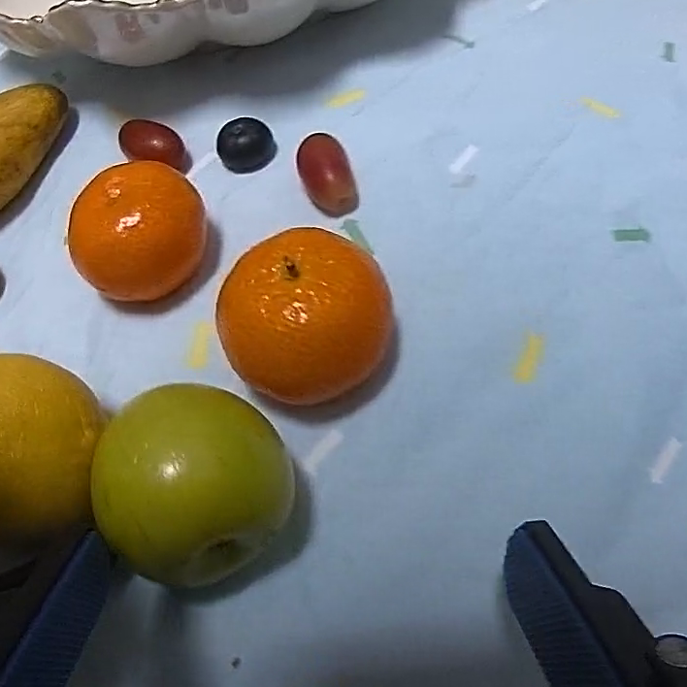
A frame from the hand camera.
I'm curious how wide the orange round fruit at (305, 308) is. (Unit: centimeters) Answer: My estimate is 4.5 cm.
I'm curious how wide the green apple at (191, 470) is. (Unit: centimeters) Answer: My estimate is 4.6 cm.
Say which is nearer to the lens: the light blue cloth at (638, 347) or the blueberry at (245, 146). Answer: It's the light blue cloth.
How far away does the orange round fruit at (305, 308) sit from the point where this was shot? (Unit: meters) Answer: 0.143 m or so.
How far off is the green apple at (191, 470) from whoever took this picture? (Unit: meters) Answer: 0.121 m.
